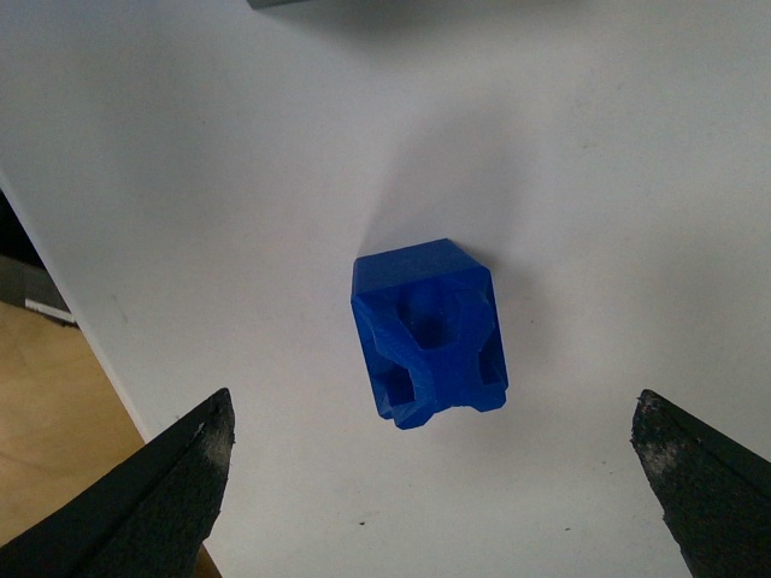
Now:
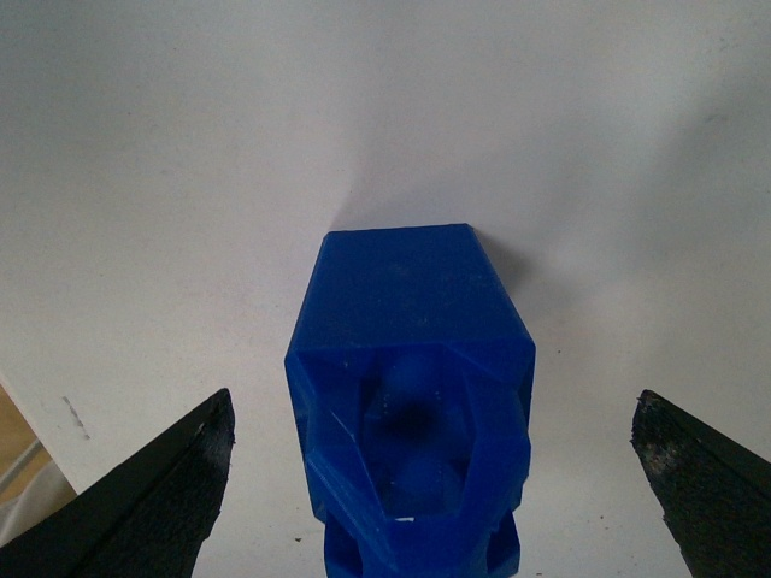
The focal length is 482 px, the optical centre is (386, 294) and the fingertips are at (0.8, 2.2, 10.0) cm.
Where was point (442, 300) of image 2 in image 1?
[435, 266]
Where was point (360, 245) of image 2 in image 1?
[379, 259]
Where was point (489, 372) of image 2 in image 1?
[465, 288]
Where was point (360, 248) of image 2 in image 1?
[380, 260]
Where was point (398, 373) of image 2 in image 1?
[416, 299]
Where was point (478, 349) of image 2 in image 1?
[457, 277]
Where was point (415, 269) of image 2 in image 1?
[416, 259]
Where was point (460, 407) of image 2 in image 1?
[453, 308]
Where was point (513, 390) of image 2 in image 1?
[481, 292]
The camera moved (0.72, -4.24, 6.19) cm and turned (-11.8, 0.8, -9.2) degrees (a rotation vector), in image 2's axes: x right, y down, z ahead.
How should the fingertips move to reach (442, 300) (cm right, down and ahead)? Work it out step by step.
In image 1: (435, 266)
Lens distortion: small
Corrected for the turn = (435, 266) rotated by (11.8, -0.8, 9.2) degrees = (442, 172)
Shift in y = 172 - 300 = -128 px
Pixels from centre = 172 - 294 = -122 px
Depth = (focal length * move down - pixels from centre * move ahead) / shift = (482 * (-4.24) - (-122) * 6.19) / (-128) = (-2043.68 - (-755.18)) / (-128) = -1288.5 / (-128) = 10.1 cm
Right of the camera = (x - centre x) * depth / focal length = (442 - 386) * 10.1 / 482 = 1.2 cm
Down from the camera = (y - centre y) * depth / focal length = (300 - 294) * 10.1 / 482 = 0.1 cm
From the fingertips = (right, down, depth) - fingertips = (1.2, 0.1, 10.1) - (0.8, 2.2, 10.0) = (0.4, -2.1, 0.1) cm
If I closed now, would that point be between the fingertips? no
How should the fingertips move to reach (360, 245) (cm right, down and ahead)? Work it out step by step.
In image 1: (379, 259)
Lens distortion: small
Corrected for the turn = (379, 259) rotated by (11.8, -0.8, 9.2) degrees = (386, 155)
Shift in y = 155 - 245 = -90 px
Pixels from centre = 155 - 294 = -139 px
Depth = (focal length * move down - pixels from centre * move ahead) / shift = (482 * (-4.24) - (-139) * 6.19) / (-90) = (-2043.68 - (-860.41)) / (-90) = -1183.27 / (-90) = 13.1 cm
Right of the camera = (x - centre x) * depth / focal length = (360 - 386) * 13.1 / 482 = -0.7 cm
Down from the camera = (y - centre y) * depth / focal length = (245 - 294) * 13.1 / 482 = -1.3 cm
From the fingertips = (right, down, depth) - fingertips = (-0.7, -1.3, 13.1) - (0.8, 2.2, 10.0) = (-1.5, -3.5, 3.1) cm
If I closed now, would that point be between the fingertips? no
